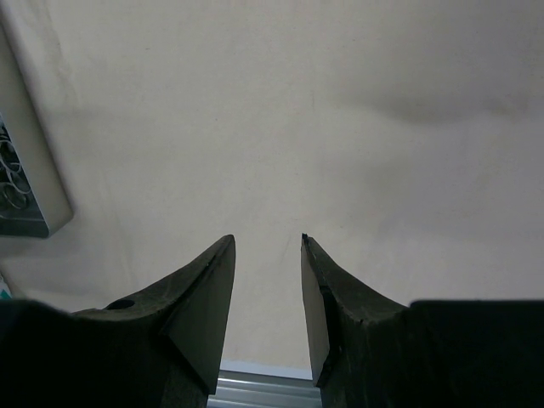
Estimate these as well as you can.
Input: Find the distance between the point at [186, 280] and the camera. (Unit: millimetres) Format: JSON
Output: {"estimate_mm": 94}
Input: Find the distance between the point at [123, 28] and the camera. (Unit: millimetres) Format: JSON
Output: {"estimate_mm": 223}
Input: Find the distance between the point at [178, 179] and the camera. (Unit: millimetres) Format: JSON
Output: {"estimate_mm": 274}
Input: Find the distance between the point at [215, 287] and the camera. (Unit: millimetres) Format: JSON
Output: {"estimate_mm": 108}
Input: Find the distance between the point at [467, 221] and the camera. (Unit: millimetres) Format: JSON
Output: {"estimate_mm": 256}
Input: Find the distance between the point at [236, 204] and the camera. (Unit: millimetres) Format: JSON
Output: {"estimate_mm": 278}
